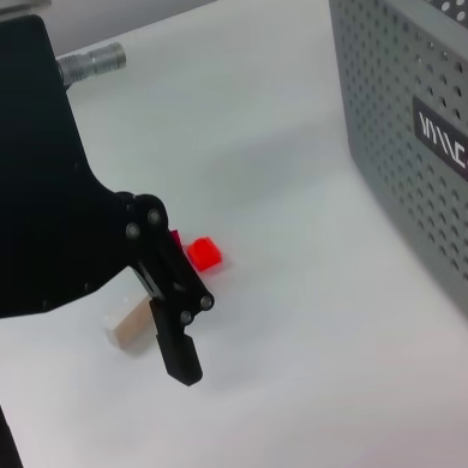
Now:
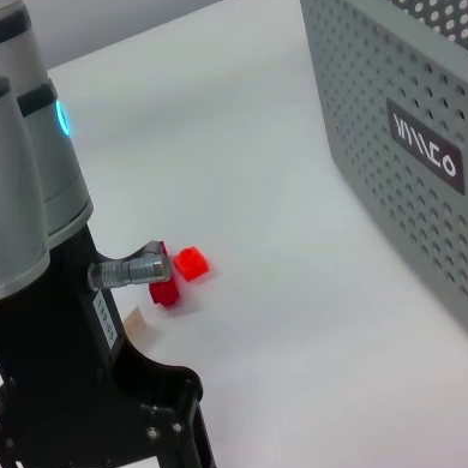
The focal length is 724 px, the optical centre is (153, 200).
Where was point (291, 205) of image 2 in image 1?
[306, 200]
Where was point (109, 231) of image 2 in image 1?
hidden
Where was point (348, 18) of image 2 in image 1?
[378, 13]
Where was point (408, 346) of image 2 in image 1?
[420, 346]
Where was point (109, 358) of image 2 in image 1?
moved
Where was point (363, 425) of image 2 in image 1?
[371, 423]
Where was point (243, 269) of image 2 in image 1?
[256, 262]
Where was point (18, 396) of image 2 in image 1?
moved
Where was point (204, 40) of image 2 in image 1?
[225, 30]
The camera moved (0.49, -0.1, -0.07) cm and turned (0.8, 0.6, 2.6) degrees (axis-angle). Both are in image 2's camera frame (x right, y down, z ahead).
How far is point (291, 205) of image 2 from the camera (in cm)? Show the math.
In image 1: (306, 200)
Lens distortion: small
Without the rotation = (306, 200) rotated by (-0.8, -0.6, -2.6) degrees = (298, 203)
Parallax in x = 298 - 291 = 7 px, too small to triangulate
Depth by eye ~ 45.0 cm
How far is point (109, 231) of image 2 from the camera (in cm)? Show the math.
In image 1: hidden, so can't triangulate
Depth by eye ~ 48.6 cm
